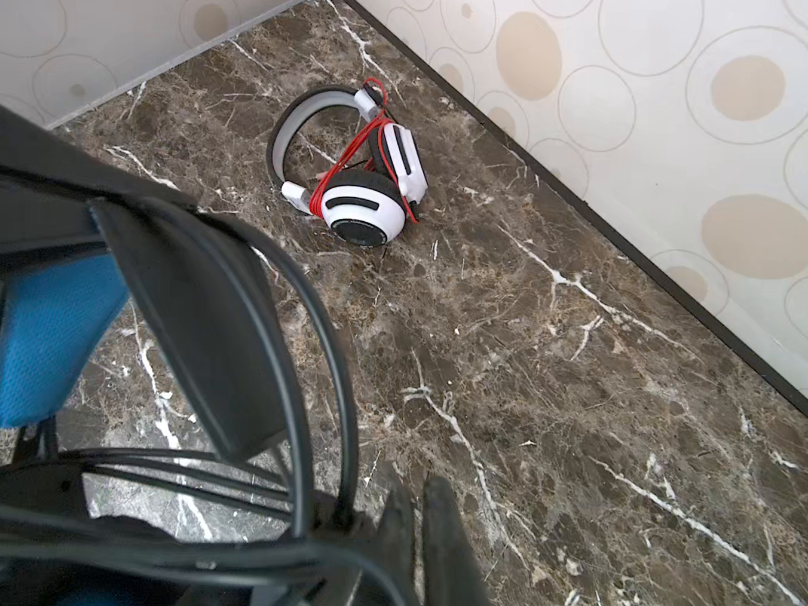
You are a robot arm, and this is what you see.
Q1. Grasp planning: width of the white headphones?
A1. approx. 0.160 m

